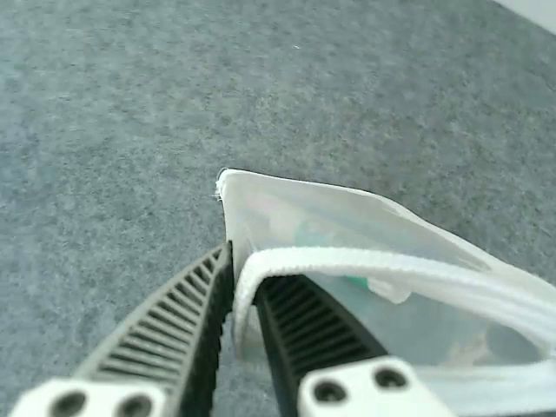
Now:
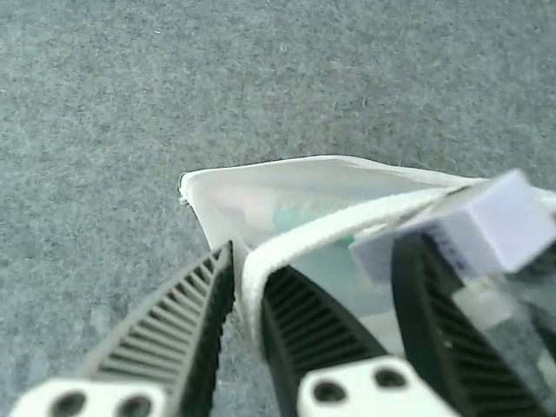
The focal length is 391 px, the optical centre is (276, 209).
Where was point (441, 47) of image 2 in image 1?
out of view
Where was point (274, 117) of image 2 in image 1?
[383, 159]
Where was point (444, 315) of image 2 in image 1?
on the gripper
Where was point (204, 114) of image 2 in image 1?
[319, 136]
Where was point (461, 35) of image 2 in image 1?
out of view
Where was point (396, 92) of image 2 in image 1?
[504, 170]
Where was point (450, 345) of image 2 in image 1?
on the gripper
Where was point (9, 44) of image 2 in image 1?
[162, 17]
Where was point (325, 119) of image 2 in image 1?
[430, 175]
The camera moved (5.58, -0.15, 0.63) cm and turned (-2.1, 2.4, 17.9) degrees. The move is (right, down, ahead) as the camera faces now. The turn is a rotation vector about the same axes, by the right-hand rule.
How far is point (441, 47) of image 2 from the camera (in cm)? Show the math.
Same point in image 1: out of view, so can't triangulate
Depth by eye ≈ 34.4 cm
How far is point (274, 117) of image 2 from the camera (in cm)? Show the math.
Same point in image 1: (383, 159)
Lens distortion: small
Corrected for the turn = (383, 159) rotated by (2.1, -2.4, -17.9) degrees = (344, 117)
Shift in x = 344 - 274 = 70 px
Pixels from centre = 344 - 276 = 68 px
Depth = (focal length · move right - pixels from centre · move ahead) / shift = (391 · 5.58 - 68 · 0.63) / 70 = (2181.78 - 42.84) / 70 = 2138.94 / 70 = 30.6 cm
